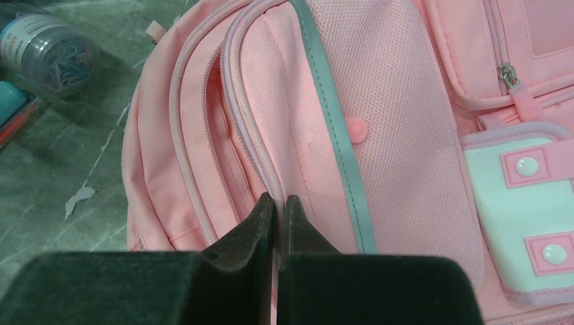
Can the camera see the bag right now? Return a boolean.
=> true
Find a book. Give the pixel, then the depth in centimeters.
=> no book visible
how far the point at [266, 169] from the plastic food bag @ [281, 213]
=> no plastic food bag in view
